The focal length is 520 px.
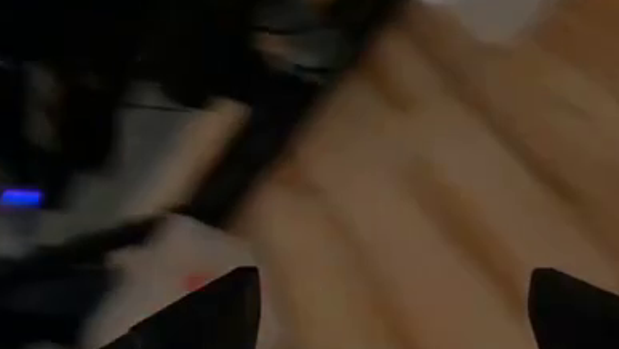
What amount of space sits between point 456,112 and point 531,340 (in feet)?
0.576

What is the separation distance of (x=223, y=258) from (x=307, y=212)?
87 mm

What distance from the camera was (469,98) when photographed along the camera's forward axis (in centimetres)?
38.8

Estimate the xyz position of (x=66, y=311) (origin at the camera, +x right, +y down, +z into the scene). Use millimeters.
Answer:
(-271, 154, 596)

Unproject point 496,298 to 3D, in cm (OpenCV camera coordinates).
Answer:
(12.1, 8.0, 32.4)

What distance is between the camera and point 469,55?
40.0 centimetres

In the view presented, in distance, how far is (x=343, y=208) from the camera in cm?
45.2

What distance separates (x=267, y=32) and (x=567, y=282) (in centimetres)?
49.7

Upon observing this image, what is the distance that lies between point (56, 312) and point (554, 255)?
52.5 centimetres

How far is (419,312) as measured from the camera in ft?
1.192

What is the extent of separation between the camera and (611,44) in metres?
0.318

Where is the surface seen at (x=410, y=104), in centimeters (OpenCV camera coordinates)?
(8.5, -5.8, 43.1)

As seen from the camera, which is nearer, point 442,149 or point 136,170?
point 442,149

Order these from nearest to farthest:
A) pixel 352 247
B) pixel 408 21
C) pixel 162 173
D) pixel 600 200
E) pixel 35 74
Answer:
pixel 35 74 → pixel 600 200 → pixel 352 247 → pixel 408 21 → pixel 162 173

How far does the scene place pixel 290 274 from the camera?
1.565ft

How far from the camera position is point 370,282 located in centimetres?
40.4

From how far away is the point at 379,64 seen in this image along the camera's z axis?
47.3cm

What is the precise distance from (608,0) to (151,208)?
590 millimetres

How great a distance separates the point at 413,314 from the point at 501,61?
0.196 m

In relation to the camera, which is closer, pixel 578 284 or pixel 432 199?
pixel 578 284

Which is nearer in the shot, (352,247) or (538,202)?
(538,202)

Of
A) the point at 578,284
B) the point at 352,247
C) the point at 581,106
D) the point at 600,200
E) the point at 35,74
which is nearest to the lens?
the point at 578,284

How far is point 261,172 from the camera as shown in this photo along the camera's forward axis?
0.549 meters
